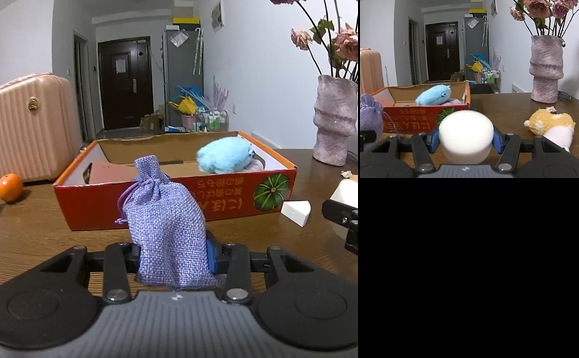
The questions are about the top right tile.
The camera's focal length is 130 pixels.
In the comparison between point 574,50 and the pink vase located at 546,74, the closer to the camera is the pink vase located at 546,74.
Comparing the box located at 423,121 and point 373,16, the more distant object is point 373,16.
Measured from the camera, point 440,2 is 3.55 m away.
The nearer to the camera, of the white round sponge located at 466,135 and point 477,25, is the white round sponge located at 466,135.
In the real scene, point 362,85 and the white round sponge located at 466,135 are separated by 0.52 m, point to point.
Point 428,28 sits 4.34 m from the camera.
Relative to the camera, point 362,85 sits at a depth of 0.41 m.
